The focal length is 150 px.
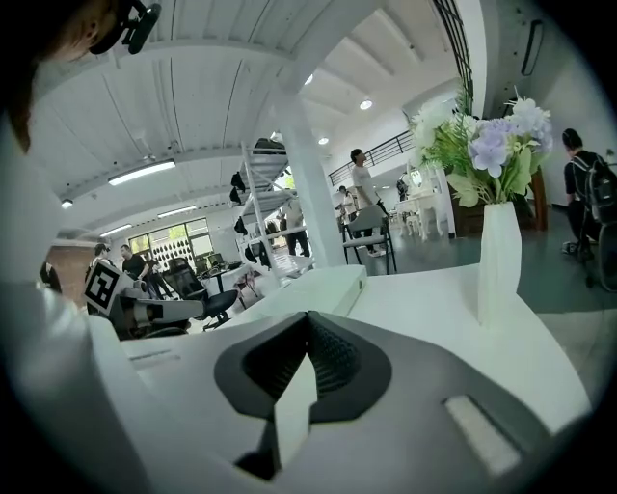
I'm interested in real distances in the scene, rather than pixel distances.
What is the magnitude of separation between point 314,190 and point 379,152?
644.0cm

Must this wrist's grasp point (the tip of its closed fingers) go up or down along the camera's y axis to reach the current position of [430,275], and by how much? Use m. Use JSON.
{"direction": "down", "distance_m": 0.064}

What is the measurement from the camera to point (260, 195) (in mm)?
1366

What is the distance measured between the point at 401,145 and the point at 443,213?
187.45 inches

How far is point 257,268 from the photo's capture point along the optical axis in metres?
2.024

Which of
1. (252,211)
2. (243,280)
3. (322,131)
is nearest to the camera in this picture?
(252,211)

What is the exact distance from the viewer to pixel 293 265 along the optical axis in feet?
5.481

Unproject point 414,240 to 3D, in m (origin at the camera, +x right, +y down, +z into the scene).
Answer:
(1.990, 0.008, 2.412)

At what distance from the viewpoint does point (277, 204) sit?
6.645 feet

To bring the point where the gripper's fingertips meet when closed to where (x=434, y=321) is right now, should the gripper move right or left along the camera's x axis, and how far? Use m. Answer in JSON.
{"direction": "right", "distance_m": 0.264}

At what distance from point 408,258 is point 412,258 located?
5.5cm

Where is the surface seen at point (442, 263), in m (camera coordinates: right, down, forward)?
(1.493, 0.265, 1.289)

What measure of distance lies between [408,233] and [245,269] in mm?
3494

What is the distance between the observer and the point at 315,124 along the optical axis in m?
5.730

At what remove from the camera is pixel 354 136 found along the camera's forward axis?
20.870 ft

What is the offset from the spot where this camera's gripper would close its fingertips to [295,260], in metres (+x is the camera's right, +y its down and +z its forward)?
(-0.169, 0.218, 1.786)

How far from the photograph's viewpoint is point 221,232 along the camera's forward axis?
4.486 meters

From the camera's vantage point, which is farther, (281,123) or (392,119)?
(392,119)

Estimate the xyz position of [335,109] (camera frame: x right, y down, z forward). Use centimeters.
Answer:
(131.1, -633.5, 559.4)

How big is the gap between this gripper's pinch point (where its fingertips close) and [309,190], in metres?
1.304

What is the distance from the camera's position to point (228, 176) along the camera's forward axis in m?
3.437

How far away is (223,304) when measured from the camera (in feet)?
4.626

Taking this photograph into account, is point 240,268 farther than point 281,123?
Yes

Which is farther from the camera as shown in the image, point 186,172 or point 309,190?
point 186,172

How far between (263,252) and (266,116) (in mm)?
1845

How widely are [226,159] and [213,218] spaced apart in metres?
2.441

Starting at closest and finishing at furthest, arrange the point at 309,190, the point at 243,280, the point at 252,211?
1. the point at 309,190
2. the point at 252,211
3. the point at 243,280
